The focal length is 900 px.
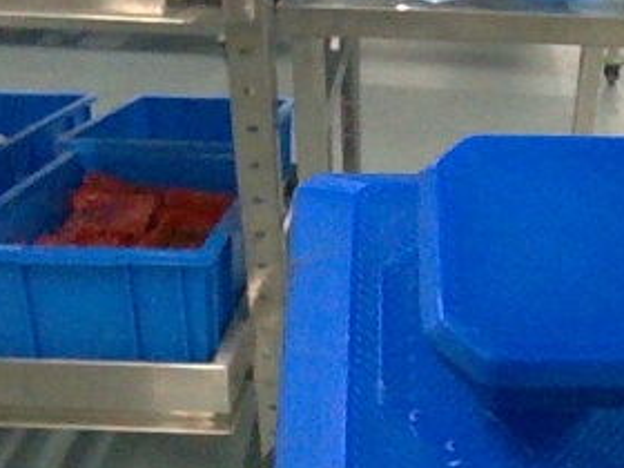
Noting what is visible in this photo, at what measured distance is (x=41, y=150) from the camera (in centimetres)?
177.8

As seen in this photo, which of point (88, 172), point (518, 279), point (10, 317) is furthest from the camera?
point (88, 172)

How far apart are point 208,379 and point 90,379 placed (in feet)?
0.494

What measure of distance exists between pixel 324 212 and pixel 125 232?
1371 mm

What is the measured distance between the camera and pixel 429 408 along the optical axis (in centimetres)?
6.8

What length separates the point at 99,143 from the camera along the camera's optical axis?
62.83 inches

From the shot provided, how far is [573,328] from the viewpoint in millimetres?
60

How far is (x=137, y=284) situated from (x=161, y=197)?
38.3 centimetres

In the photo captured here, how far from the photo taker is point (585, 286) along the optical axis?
0.204 feet

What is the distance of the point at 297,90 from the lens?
117.7 centimetres

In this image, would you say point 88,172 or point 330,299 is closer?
point 330,299

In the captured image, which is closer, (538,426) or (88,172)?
(538,426)

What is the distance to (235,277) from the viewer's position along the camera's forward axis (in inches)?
51.05

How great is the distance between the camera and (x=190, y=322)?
3.862ft

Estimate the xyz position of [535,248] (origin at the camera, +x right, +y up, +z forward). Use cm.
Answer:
(1.6, -0.1, 6.5)

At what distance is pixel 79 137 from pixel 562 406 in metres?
1.683

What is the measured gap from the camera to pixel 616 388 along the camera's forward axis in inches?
2.28

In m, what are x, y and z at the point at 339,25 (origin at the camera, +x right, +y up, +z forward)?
(0.037, 0.254, 1.125)

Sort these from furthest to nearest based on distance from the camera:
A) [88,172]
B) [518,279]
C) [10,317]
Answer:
[88,172] > [10,317] > [518,279]

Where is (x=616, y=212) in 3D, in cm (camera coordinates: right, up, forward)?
(2.3, 0.2, 6.7)

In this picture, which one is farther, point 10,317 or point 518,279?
point 10,317
